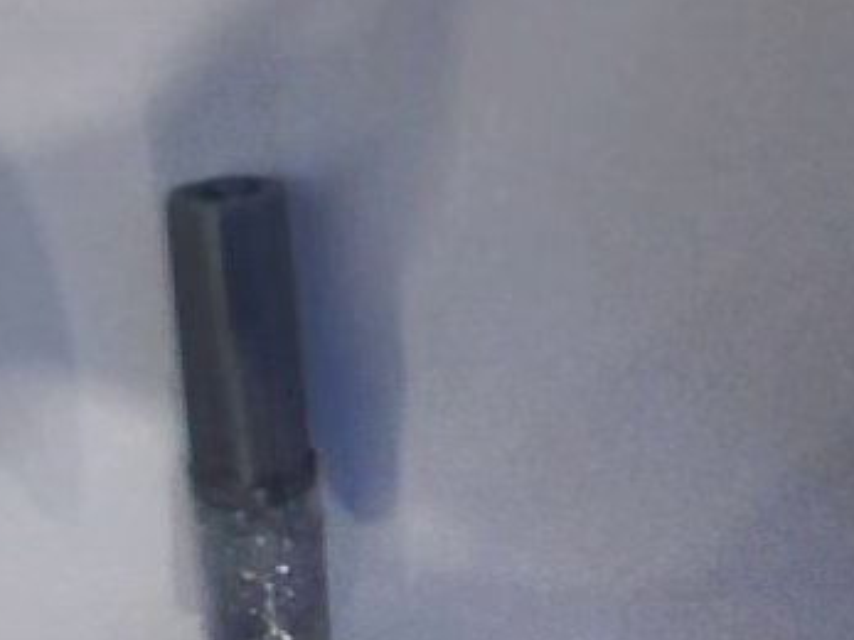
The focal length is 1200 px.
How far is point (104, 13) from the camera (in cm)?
11.7
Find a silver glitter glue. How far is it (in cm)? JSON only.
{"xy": [254, 515], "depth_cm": 12.7}
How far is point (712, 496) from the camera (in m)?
0.135
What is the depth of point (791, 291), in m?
0.124
